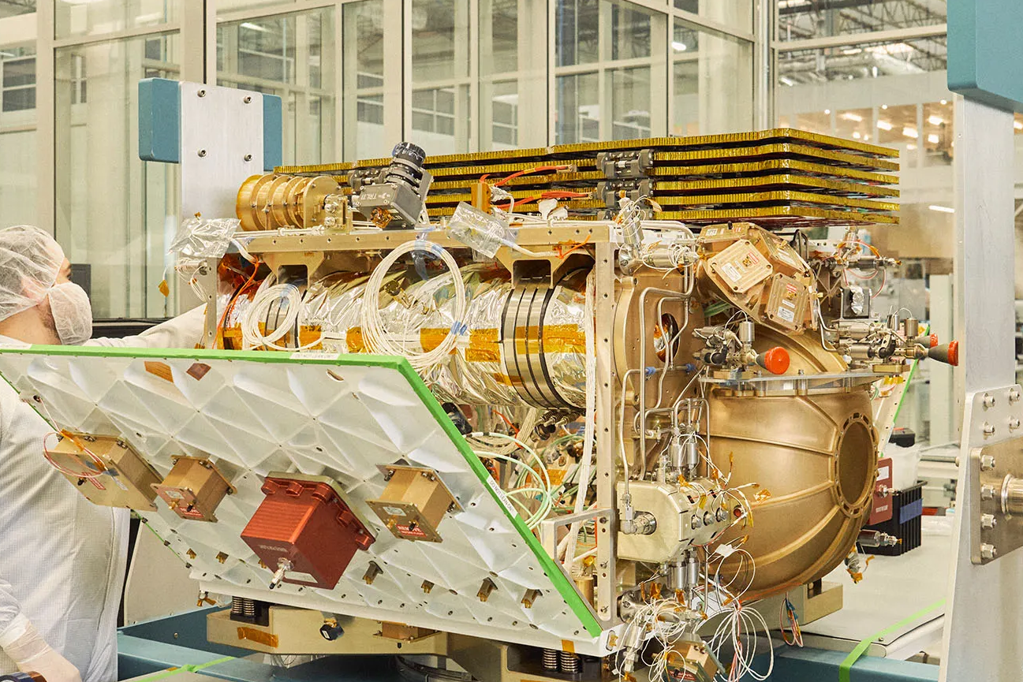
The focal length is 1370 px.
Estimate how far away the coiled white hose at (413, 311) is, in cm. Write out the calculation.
Opposite edges: (417, 236), (417, 370)
True size ≈ 22.6 cm
Apparent size = 370 - 236 = 134 px
Depth = focal length * true size / apparent size = 1370 * 22.6 / 134 = 231.1 cm
